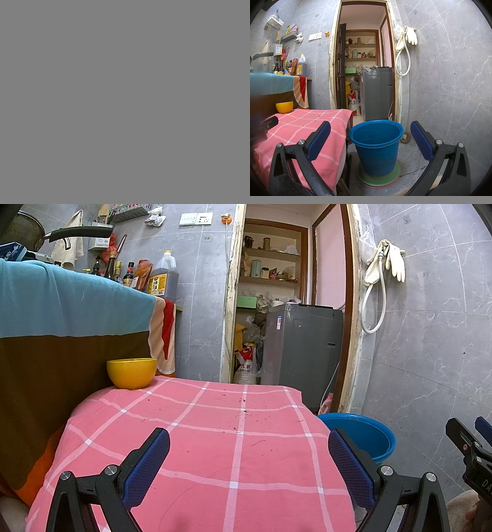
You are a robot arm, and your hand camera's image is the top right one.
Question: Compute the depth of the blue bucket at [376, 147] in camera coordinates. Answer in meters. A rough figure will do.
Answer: 0.31 meters

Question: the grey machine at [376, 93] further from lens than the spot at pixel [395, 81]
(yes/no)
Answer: yes

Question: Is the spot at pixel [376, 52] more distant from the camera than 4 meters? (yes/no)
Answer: no

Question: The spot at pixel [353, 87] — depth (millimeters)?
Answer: 1909 millimeters

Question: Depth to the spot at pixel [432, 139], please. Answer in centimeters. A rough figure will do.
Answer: 7 centimeters

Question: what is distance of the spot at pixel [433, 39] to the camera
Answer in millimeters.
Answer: 478 millimeters

